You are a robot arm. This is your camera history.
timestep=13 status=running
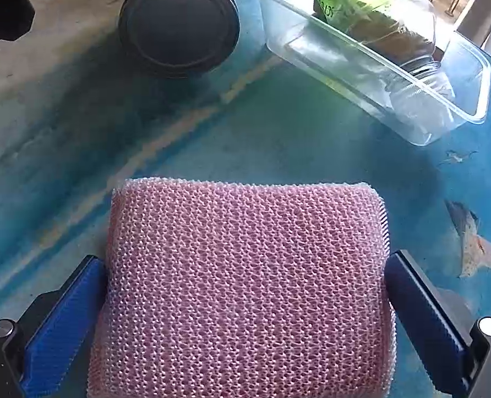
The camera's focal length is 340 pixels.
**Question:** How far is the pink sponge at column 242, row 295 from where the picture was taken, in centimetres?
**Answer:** 10.5 cm

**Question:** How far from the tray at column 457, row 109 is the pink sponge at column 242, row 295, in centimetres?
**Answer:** 14.1 cm

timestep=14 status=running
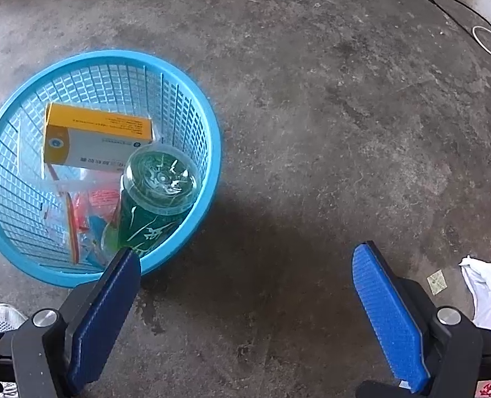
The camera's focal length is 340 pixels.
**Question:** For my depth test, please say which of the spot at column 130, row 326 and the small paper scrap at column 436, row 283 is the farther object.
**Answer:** the small paper scrap at column 436, row 283

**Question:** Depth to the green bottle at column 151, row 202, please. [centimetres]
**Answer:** 27.4 cm

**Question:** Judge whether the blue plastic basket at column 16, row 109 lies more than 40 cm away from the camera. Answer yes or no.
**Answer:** no

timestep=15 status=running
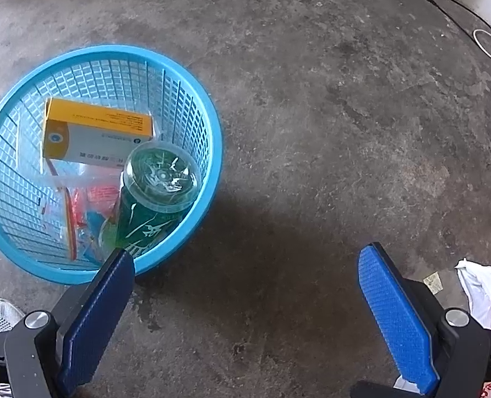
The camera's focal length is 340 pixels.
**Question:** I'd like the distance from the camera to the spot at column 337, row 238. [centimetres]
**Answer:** 51.6 cm

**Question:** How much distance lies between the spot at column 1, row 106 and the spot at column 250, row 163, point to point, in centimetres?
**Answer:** 37.5 cm

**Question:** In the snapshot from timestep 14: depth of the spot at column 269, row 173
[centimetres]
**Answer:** 53.7 cm

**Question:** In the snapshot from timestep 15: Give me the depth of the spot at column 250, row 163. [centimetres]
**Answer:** 53.7 cm

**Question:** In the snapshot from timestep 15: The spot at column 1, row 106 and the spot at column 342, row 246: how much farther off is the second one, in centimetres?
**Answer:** 23.5 cm

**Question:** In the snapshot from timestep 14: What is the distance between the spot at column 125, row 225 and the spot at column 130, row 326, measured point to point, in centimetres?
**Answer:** 19.5 cm

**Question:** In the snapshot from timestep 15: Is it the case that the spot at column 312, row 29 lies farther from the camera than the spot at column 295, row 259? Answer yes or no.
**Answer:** yes

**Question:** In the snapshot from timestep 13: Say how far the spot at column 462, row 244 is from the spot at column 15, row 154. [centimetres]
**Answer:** 24.0 cm

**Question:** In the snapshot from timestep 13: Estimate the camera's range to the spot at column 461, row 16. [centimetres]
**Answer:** 89.4 cm

